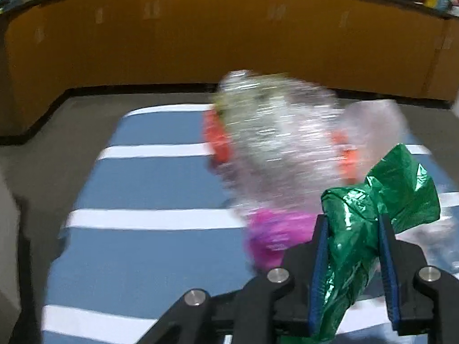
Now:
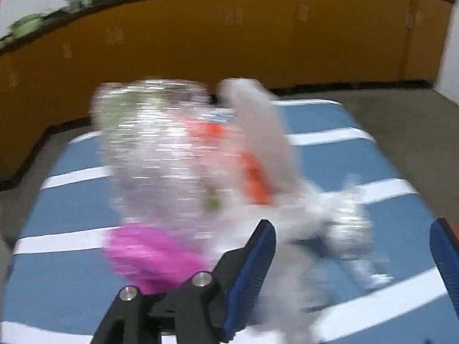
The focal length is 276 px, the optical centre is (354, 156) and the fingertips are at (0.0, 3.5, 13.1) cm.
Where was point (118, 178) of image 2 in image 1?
[240, 163]
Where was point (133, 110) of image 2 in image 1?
[262, 102]
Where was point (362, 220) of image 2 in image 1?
[452, 219]
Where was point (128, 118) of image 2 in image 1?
[259, 109]
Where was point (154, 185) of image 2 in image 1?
[286, 175]
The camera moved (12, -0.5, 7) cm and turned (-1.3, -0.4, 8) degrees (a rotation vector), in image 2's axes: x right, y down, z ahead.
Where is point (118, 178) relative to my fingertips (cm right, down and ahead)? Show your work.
Match in image 1: (240, 163)
Lens distortion: too large to triangulate
Depth ~ 18.8 cm
Right of the camera ~ -22.3 cm
Down from the camera ~ 2.1 cm
From the fingertips = (right, down, depth) - fingertips = (-22.3, 2.1, 18.8) - (0.0, 3.5, 13.1) = (-22.3, -1.4, 5.7) cm
Is that point where the fingertips would close? no
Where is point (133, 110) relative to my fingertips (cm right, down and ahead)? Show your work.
Match in image 1: (262, 102)
Lens distortion: too large to triangulate
Depth ~ 20.2 cm
Right of the camera ~ -21.6 cm
Down from the camera ~ -4.5 cm
From the fingertips = (right, down, depth) - fingertips = (-21.6, -4.5, 20.2) - (0.0, 3.5, 13.1) = (-21.6, -8.0, 7.1) cm
Is that point where the fingertips would close? no
